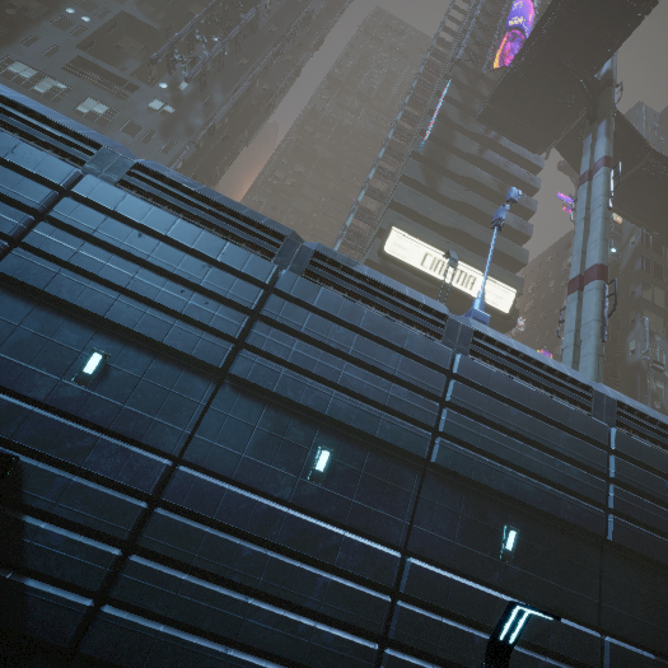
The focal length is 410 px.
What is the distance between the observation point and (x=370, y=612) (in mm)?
9391

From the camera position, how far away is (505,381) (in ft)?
41.7

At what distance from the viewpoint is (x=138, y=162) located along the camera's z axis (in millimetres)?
12871

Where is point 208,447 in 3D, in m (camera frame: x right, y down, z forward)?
(-3.01, 2.72, 10.05)

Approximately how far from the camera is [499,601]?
33.4 feet

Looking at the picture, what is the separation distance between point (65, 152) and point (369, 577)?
14.3m

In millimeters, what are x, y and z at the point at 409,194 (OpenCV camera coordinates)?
(5838, -10779, 30877)

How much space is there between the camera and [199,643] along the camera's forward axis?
8.46m

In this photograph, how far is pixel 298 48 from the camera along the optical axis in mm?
46914

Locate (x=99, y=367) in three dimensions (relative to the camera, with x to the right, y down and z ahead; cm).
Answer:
(-557, 78, 1012)

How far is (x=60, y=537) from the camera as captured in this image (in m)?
8.56

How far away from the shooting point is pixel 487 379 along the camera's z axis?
12567 millimetres

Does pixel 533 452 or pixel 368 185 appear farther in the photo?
pixel 368 185

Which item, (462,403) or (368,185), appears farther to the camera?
(368,185)

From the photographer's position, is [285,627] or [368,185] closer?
[285,627]

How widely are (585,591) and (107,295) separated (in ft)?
49.6

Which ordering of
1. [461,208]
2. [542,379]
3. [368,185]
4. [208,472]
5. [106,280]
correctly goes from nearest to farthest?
[208,472]
[106,280]
[542,379]
[461,208]
[368,185]

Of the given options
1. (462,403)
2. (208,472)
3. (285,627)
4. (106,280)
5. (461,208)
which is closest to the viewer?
(285,627)

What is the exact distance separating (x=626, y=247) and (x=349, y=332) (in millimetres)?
38034

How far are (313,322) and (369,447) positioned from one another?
3.81 metres

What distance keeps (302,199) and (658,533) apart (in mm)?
59424

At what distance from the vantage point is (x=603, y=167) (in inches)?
938

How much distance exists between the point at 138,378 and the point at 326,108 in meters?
72.6
